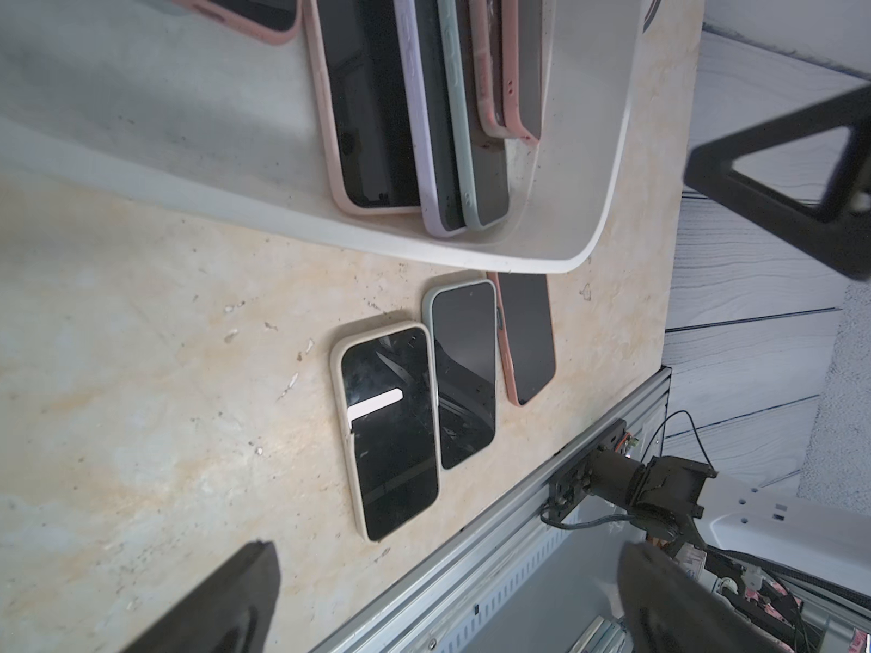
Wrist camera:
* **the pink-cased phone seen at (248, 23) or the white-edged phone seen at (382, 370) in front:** The pink-cased phone.
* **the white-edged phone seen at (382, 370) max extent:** 15 cm.
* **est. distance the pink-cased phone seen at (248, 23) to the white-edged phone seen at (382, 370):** 18 cm.
